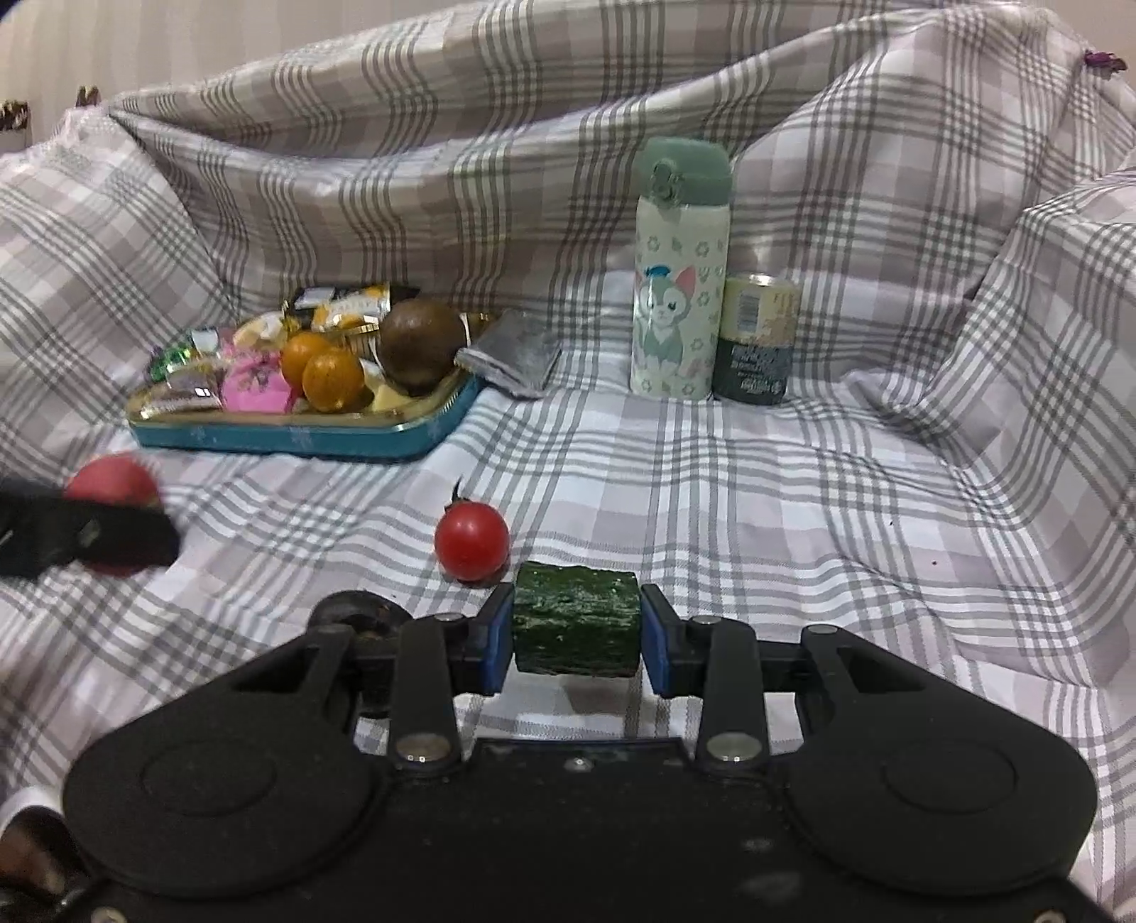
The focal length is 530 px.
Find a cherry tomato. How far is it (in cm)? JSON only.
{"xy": [471, 537], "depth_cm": 21.8}
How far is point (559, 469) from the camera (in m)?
0.300
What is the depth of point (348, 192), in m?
0.366
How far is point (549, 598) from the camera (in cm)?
12.9
